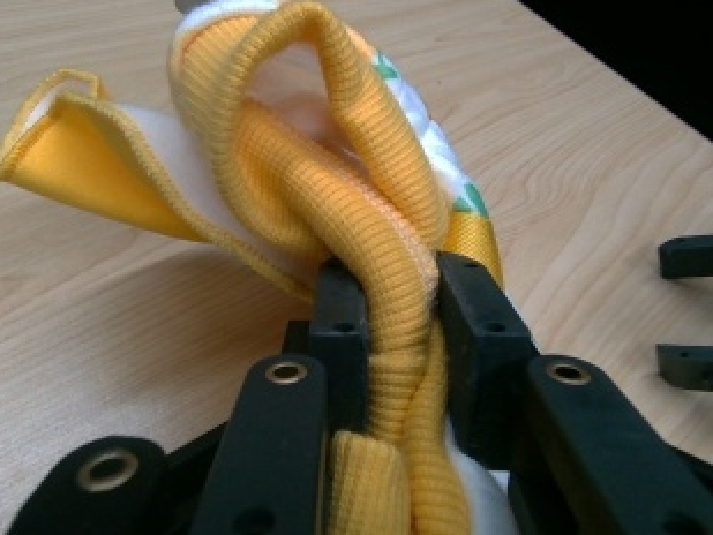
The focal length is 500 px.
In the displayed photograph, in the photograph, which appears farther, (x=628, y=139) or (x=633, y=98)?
(x=633, y=98)

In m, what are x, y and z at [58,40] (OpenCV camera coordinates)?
(-0.166, -0.127, 0.275)

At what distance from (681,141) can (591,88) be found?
2.87 inches

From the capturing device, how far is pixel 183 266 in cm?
21.2

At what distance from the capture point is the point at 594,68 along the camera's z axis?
0.390 m

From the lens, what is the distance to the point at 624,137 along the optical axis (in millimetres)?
343

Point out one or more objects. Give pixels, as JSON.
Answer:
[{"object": "garment", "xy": [368, 197]}]

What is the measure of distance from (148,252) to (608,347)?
21.3 centimetres

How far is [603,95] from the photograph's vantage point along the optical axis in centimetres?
36.9

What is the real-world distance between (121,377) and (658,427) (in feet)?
0.729

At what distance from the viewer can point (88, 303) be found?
0.194m

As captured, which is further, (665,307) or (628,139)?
(628,139)

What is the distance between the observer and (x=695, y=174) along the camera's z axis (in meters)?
0.337

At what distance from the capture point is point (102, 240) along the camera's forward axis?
211mm

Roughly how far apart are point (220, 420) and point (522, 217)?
0.188 meters

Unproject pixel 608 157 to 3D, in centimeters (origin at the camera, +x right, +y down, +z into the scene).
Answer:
(16.3, -7.1, 32.5)

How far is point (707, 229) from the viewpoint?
1.004 feet

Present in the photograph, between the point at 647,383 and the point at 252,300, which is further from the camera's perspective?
the point at 647,383
